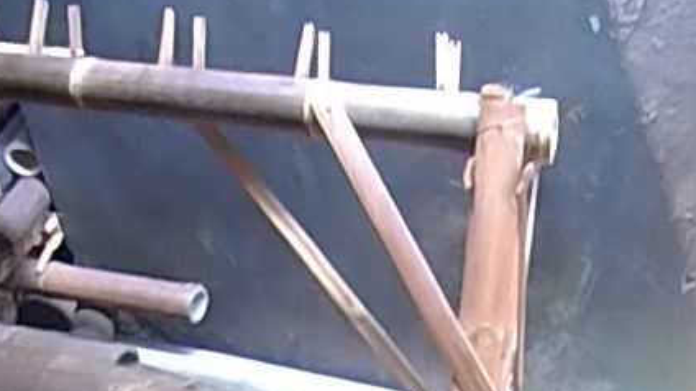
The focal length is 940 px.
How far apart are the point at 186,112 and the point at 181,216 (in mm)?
583

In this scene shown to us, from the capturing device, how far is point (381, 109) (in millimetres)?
1097

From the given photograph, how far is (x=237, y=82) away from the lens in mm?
1157

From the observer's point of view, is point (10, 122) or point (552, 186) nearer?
point (552, 186)

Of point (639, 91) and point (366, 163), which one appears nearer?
point (366, 163)

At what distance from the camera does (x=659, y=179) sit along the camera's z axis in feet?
4.155

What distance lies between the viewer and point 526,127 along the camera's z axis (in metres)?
0.996

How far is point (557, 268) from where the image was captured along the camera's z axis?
1.440 meters

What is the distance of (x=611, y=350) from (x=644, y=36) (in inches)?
22.13

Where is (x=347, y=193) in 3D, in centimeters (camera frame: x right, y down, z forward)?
(0.0, -0.4, 152.0)

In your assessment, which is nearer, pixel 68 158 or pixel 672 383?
pixel 672 383

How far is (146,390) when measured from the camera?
1.234m

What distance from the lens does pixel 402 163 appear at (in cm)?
143.4

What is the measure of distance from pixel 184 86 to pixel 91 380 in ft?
1.369

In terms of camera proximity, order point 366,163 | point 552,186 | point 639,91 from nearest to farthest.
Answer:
point 366,163
point 639,91
point 552,186

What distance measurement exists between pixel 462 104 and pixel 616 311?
0.553 metres

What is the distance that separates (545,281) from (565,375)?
195 mm

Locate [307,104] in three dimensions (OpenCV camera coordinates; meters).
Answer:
(-0.047, -0.107, 1.113)

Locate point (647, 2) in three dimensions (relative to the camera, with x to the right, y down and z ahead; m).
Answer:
(0.370, -0.238, 1.133)

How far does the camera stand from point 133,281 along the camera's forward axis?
1.822 meters

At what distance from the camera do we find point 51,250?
1.846m

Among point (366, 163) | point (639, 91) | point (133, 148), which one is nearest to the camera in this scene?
point (366, 163)

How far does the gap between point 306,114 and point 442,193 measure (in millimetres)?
378
